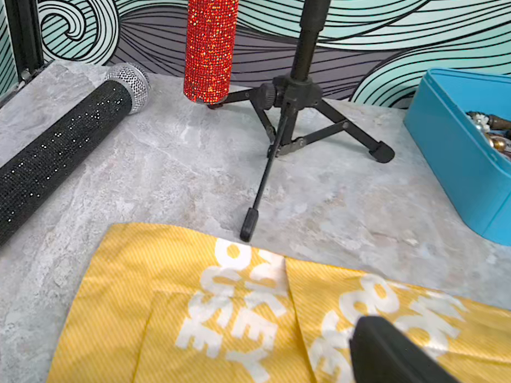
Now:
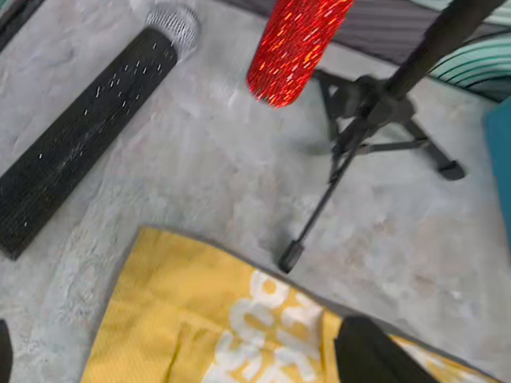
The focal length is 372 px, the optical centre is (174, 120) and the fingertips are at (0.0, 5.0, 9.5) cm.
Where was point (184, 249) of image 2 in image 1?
[150, 230]
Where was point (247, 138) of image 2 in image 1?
[201, 155]
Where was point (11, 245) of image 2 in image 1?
out of view
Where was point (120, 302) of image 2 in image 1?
[92, 277]
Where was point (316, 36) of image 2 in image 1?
[221, 39]
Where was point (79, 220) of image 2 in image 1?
[53, 227]
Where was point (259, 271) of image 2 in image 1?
[221, 239]
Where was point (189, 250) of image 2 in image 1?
[155, 230]
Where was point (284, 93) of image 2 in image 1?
[212, 91]
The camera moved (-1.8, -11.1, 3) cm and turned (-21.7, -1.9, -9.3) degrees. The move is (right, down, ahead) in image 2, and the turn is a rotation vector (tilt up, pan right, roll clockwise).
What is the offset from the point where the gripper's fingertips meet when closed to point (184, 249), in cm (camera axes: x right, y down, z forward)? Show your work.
Match in image 1: (150, 230)
Lens distortion: small
Corrected for the turn = (150, 230) rotated by (21.7, 1.9, 9.3) degrees = (158, 82)
Parallax in y = 82 - 249 = -167 px
Pixels from centre = 82 - 120 = -38 px
Depth = (focal length · move down - pixels from centre · move ahead) / parallax = (372 · (-11.1) - (-38) · 3) / (-167) = (-4129.2 - (-114)) / (-167) = -4015.2 / (-167) = 24.0 cm
Right of the camera ≈ 0.6 cm
Down from the camera ≈ 7.8 cm
From the fingertips = (right, down, depth) - fingertips = (0.6, 7.8, 24.0) - (0.0, 5.0, 9.5) = (0.6, 2.8, 14.5) cm
Would closing now pinch that exact spot? no
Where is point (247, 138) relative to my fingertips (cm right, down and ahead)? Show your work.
Match in image 1: (201, 155)
Lens distortion: small
Corrected for the turn = (201, 155) rotated by (21.7, 1.9, 9.3) degrees = (220, 17)
Parallax in y = 17 - 138 = -121 px
Pixels from centre = 17 - 120 = -103 px
Depth = (focal length · move down - pixels from centre · move ahead) / parallax = (372 · (-11.1) - (-103) · 3) / (-121) = (-4129.2 - (-309)) / (-121) = -3820.2 / (-121) = 31.6 cm
Right of the camera = (x - centre x) · depth / focal length = (247 - 174) · 31.6 / 372 = 6.2 cm
Down from the camera = (y - centre y) · depth / focal length = (138 - 120) · 31.6 / 372 = 1.5 cm
From the fingertips = (right, down, depth) - fingertips = (6.2, 1.5, 31.6) - (0.0, 5.0, 9.5) = (6.2, -3.5, 22.1) cm
Would closing now pinch that exact spot? no
